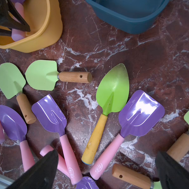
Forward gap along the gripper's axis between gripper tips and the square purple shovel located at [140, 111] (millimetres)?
About 123 millimetres, forward only.
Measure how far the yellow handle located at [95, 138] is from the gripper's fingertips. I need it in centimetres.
My estimate: 14.1 centimetres.
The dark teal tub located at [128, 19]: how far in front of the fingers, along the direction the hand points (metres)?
Approximately 0.148 metres.
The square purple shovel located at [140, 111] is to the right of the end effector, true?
yep
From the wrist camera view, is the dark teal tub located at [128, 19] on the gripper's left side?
nope
